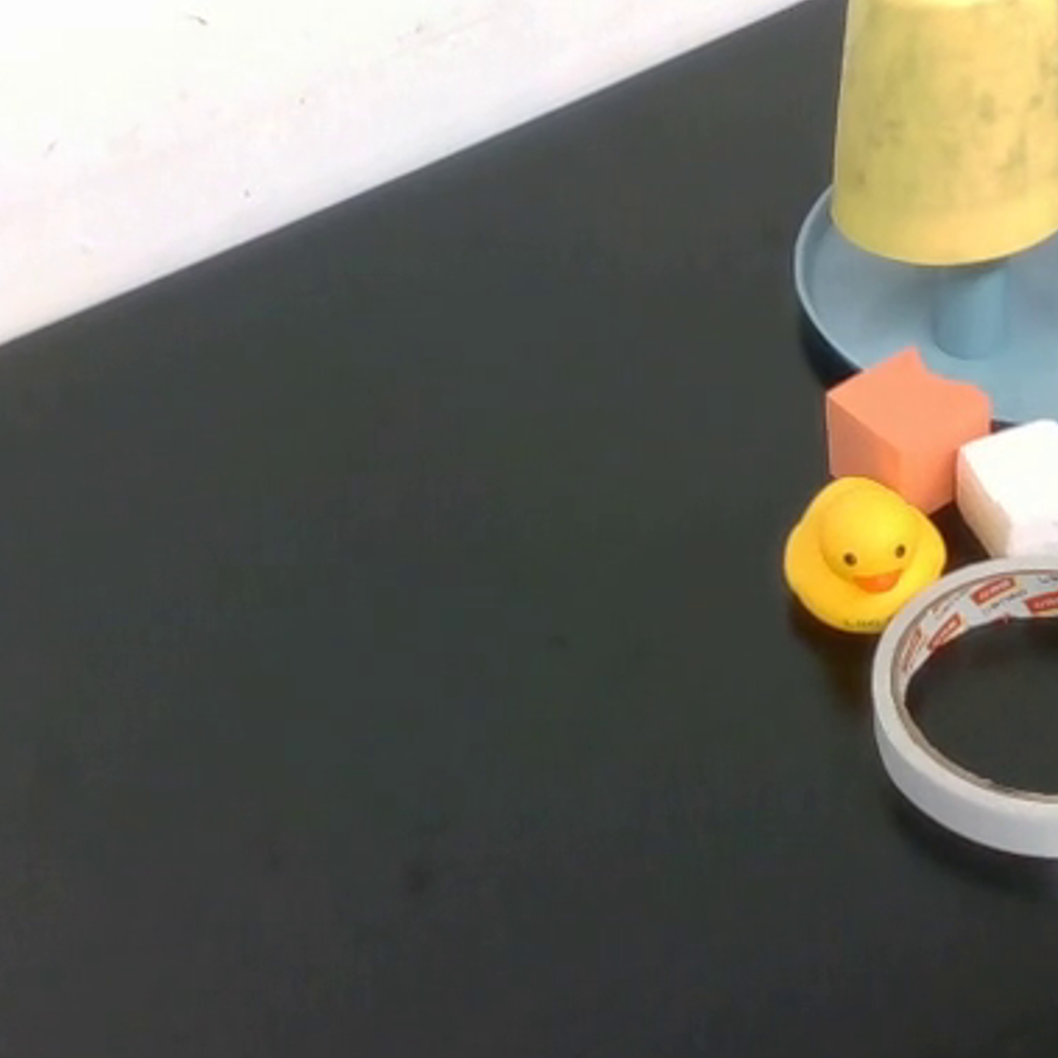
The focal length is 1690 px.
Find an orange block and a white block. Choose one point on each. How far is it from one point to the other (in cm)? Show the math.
Orange block: at (897, 417), depth ≈ 52.3 cm
White block: at (1034, 492), depth ≈ 50.5 cm
Difference in the image plane ≈ 4.4 cm
Depth difference = 52.3 − 50.5 = 1.8 cm
Total distance = √(difference in the image plane² + depth difference²) = √(4.4² + 1.8²) = 4.8 cm
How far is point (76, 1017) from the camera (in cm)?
45.4
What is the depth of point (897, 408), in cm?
52.5
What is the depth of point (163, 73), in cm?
65.5
